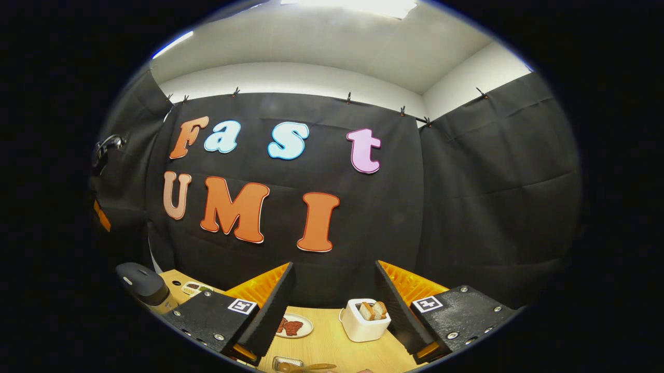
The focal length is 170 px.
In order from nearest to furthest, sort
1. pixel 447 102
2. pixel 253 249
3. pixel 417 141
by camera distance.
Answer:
pixel 253 249 → pixel 417 141 → pixel 447 102

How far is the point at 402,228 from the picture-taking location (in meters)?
0.775

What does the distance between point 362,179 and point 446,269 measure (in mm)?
644

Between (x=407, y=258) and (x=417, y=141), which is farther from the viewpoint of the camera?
(x=417, y=141)

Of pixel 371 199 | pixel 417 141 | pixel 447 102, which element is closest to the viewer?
pixel 371 199

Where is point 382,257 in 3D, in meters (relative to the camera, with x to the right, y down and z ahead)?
(0.235, 0.371, 0.721)

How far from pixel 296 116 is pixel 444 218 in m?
0.978

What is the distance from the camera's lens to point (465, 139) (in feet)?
2.268

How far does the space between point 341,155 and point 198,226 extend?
33.27 inches

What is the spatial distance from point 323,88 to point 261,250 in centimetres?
238.4

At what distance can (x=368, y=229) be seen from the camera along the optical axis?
0.743 meters

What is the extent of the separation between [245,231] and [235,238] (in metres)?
0.071

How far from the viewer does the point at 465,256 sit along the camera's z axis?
1.569 ft

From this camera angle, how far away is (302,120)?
81.5 cm

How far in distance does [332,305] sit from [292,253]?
376 mm

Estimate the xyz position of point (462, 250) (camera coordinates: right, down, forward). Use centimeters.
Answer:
(55.3, 29.6, 50.7)

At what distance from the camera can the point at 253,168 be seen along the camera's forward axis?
71.3 cm

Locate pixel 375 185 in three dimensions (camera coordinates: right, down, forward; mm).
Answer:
(210, -25, 806)

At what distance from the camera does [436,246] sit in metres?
0.663

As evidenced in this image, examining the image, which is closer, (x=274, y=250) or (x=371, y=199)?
(x=274, y=250)

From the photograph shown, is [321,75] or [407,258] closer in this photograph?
[407,258]

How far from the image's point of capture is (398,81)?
2276mm

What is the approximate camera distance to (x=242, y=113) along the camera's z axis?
0.755m
